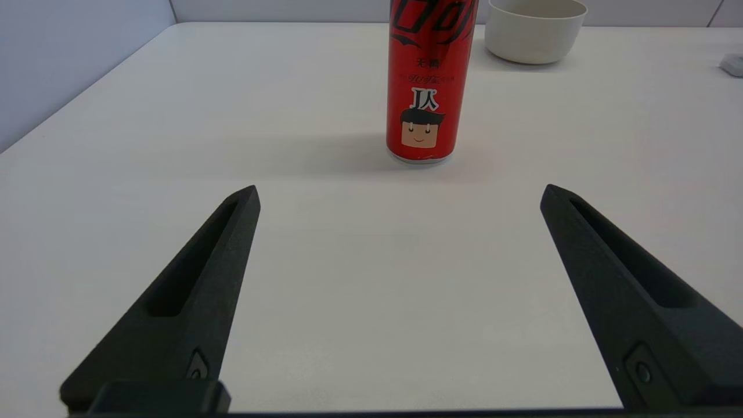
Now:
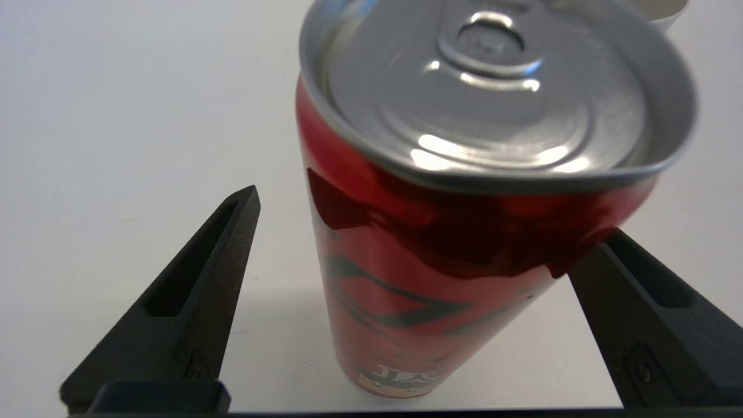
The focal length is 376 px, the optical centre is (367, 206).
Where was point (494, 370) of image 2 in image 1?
[482, 164]
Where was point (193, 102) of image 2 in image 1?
[298, 70]
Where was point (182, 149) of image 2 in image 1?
[294, 87]
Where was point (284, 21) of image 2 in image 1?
[350, 38]
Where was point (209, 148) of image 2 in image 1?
[310, 86]
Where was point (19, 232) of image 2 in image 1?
[209, 115]
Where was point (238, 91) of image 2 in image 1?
[325, 66]
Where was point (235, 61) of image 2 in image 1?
[322, 55]
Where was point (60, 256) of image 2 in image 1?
[232, 123]
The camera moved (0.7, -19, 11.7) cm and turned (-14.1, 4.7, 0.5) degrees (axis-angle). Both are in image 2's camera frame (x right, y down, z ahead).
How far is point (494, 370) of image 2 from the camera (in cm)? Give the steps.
Match in image 1: (482, 164)
Lens distortion: small
Without the rotation = (482, 164) rotated by (14.1, -4.7, -0.5) degrees = (454, 67)
Disparity in y = 67 - 370 = -303 px
Pixels from centre = 67 - 206 = -139 px
Depth = (focal length * move down - pixels from centre * move ahead) / disparity = (376 * (-19) - (-139) * 11.7) / (-303) = (-7144 - (-1626.3)) / (-303) = -5517.7 / (-303) = 18.2 cm
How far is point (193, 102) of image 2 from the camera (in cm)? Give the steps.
Match in image 1: (298, 70)
Lens distortion: small
Without the rotation = (298, 70) rotated by (14.1, -4.7, -0.5) degrees = (252, -51)
Disparity in y = -51 - 102 = -153 px
Pixels from centre = -51 - 206 = -257 px
Depth = (focal length * move down - pixels from centre * move ahead) / disparity = (376 * (-19) - (-257) * 11.7) / (-153) = (-7144 - (-3006.9)) / (-153) = -4137.1 / (-153) = 27.0 cm
